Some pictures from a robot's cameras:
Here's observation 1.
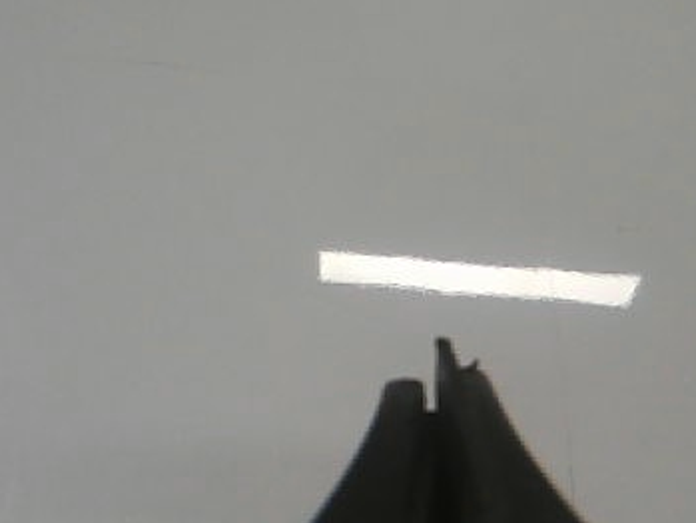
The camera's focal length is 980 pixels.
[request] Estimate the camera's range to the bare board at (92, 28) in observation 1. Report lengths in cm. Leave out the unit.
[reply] 39.4
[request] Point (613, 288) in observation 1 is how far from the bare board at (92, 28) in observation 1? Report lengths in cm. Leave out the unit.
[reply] 22.8
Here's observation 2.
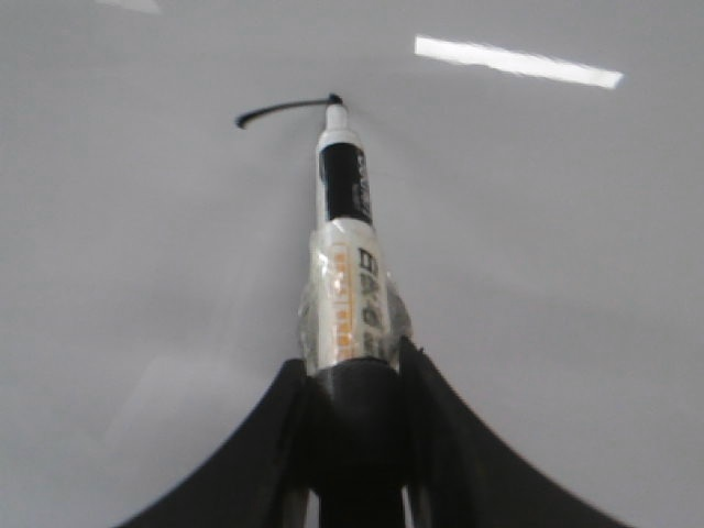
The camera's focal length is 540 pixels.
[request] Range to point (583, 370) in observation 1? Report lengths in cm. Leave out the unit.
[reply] 37.1
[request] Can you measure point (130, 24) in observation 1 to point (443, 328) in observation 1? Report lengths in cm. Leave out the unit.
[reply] 17.2
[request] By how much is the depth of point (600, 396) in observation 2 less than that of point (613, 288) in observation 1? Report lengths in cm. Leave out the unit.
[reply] 18.2
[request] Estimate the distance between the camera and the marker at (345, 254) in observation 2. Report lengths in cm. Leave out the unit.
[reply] 12.7
